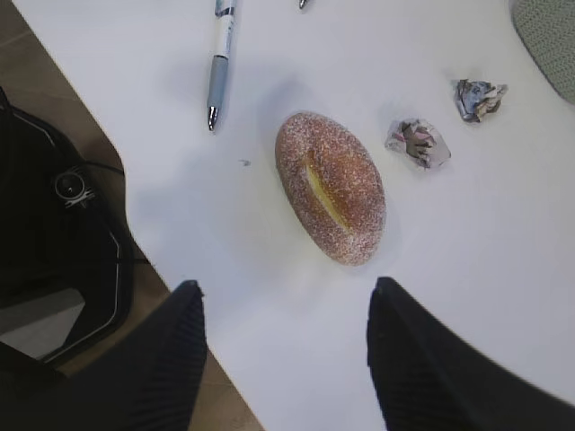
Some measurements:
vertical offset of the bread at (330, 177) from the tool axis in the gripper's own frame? 3.2 centimetres down
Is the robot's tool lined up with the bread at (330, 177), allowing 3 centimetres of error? no
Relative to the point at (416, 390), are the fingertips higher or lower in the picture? higher
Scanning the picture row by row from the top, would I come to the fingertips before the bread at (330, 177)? no
